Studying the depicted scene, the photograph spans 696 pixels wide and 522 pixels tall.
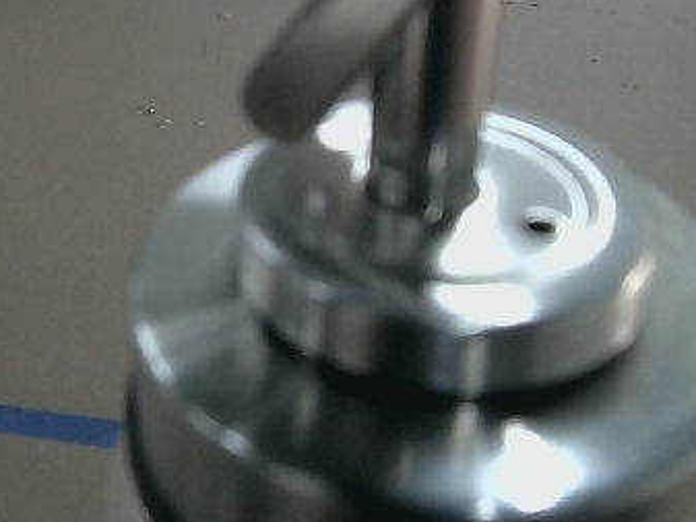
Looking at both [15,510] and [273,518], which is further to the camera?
[15,510]

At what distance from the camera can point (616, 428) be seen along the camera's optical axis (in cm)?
14.9

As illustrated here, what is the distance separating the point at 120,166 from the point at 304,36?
266mm

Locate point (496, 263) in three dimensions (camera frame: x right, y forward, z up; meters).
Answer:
(0.023, 0.148, 0.000)

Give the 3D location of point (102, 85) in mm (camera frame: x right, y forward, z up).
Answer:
(-114, 432, 81)

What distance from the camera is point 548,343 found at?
5.60 inches

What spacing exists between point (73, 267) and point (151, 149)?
0.078m

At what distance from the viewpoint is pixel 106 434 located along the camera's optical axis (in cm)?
28.6

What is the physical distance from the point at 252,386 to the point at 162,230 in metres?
0.042

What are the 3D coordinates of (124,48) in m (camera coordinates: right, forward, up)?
(-0.110, 0.459, 0.105)

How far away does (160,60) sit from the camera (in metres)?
0.452

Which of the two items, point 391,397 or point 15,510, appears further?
point 15,510

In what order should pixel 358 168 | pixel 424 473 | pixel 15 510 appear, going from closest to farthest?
pixel 424 473 → pixel 358 168 → pixel 15 510

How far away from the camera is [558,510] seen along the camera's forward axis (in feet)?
0.463

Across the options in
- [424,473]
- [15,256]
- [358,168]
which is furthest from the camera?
[15,256]

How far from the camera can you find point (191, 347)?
0.156m

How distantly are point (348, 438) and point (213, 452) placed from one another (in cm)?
2.1

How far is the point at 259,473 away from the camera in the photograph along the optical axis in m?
0.144

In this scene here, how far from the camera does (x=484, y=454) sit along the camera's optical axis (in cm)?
14.3

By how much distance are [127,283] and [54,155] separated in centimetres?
8.6

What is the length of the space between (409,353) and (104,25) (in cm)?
38.4

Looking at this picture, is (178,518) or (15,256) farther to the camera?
(15,256)

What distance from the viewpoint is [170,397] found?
15.2cm
